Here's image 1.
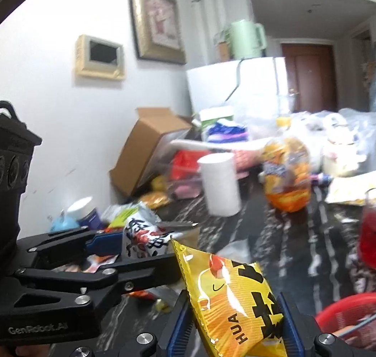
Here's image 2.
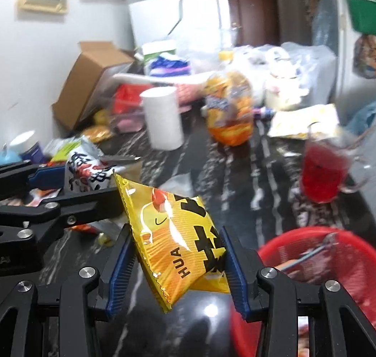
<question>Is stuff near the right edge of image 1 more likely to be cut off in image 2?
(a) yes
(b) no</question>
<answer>(b) no</answer>
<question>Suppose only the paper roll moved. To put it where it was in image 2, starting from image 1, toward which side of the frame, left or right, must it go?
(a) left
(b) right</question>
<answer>(a) left</answer>
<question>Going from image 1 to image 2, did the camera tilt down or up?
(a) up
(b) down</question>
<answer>(b) down</answer>
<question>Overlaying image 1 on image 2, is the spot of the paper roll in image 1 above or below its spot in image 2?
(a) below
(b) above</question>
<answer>(a) below</answer>
